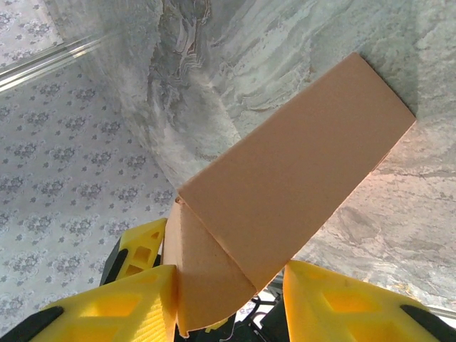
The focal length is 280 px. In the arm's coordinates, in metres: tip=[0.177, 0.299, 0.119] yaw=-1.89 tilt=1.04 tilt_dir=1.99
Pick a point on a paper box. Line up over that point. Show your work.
Paper box: pixel (244, 215)
Where the gripper would land: (406, 122)
Gap right in the image ≈ -0.010 m
Gap up in the image ≈ 0.017 m (as if seen from straight overhead; perspective puts the point's pixel below the landing spot)
Image right, in the arm's axes = (cos(yaw), sin(yaw)) = (cos(-1.89), sin(-1.89)) = (-0.314, -0.949)
Image up, in the arm's axes = (-sin(yaw), cos(yaw)) = (0.949, -0.314)
Move = gap right * image right + gap up * image up = -0.010 * (-0.314, -0.949) + 0.017 * (0.949, -0.314) = (0.019, 0.004) m
Goal = tip + move = (0.177, 0.299) + (0.019, 0.004) = (0.196, 0.303) m
Distance to move = sqrt(0.019^2 + 0.004^2) = 0.019 m
Already lined up (within 0.02 m)? 0.019 < 0.02, so yes
